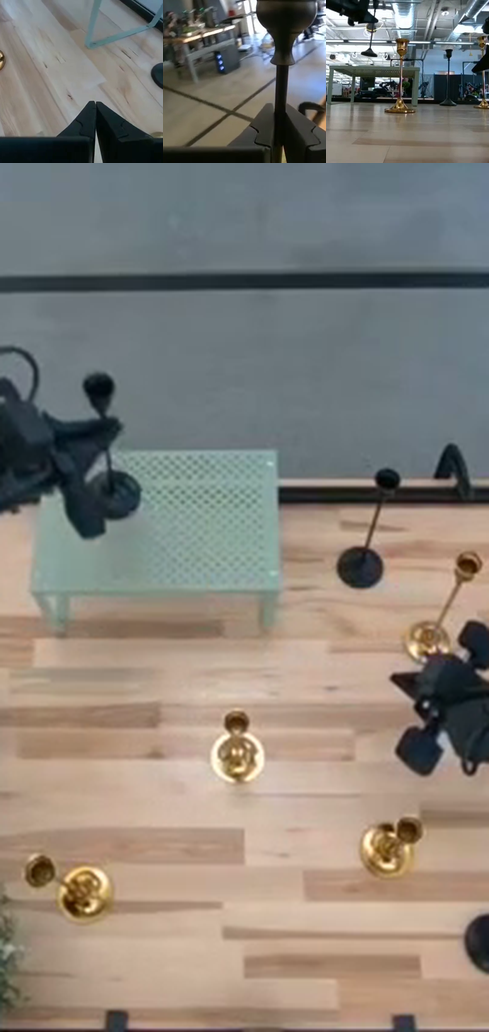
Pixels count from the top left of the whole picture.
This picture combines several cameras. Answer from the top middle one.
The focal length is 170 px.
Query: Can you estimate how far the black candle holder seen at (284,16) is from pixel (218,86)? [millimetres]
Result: I'd say 3139 millimetres.
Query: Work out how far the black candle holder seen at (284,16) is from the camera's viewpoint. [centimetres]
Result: It's roughly 7.8 centimetres from the lens.
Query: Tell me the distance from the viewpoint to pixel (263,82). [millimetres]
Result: That's 3009 millimetres.
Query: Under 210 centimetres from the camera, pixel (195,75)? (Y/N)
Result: N
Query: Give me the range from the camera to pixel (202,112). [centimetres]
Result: Estimated at 248.8 centimetres.
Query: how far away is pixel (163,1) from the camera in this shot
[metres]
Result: Somewhere near 4.303 metres.
